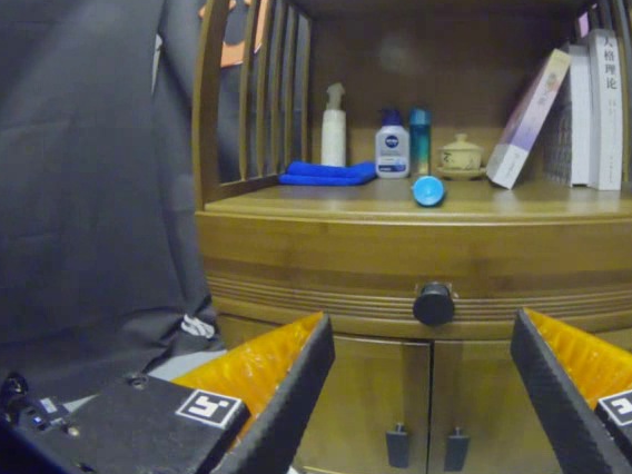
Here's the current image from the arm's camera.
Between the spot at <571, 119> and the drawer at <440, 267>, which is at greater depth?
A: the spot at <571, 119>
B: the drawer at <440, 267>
A
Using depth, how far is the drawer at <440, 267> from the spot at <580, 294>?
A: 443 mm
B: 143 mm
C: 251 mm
B
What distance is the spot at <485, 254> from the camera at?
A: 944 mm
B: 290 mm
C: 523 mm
B
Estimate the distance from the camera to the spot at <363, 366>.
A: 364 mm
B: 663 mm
A
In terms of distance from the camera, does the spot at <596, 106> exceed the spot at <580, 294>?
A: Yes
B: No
A
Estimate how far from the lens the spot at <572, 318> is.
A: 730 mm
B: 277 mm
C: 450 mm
B
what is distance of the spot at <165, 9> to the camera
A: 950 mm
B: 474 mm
A
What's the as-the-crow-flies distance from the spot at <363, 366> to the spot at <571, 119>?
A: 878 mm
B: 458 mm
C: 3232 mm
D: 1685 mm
B
